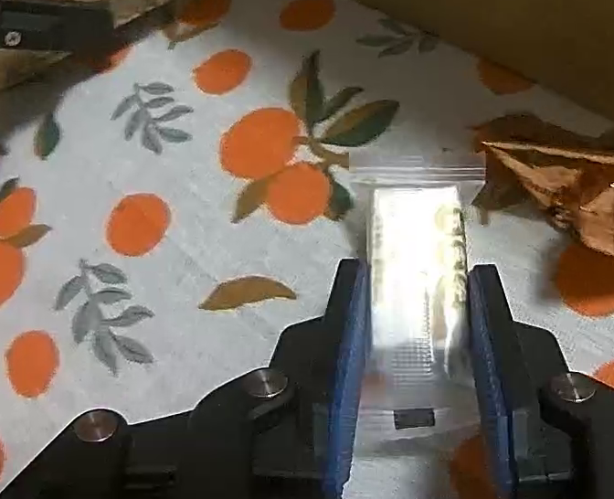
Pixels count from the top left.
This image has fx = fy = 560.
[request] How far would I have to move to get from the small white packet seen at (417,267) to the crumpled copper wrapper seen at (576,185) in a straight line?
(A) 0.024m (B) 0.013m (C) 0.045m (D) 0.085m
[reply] (C) 0.045m
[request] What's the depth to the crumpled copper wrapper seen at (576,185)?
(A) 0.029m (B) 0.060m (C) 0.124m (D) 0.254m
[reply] (C) 0.124m
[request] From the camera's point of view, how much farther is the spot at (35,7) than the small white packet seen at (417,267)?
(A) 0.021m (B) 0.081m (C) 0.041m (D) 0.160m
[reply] (C) 0.041m
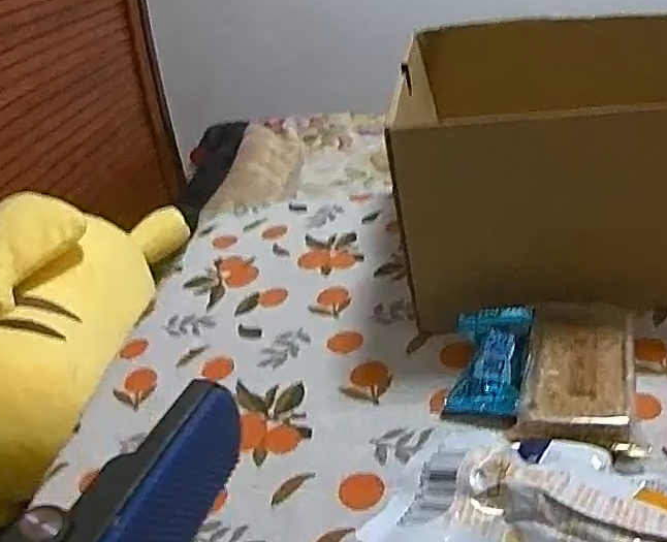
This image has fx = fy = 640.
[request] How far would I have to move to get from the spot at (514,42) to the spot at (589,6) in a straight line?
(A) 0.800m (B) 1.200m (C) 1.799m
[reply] (C) 1.799m
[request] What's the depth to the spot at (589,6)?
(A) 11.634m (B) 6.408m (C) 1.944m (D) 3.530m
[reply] (C) 1.944m
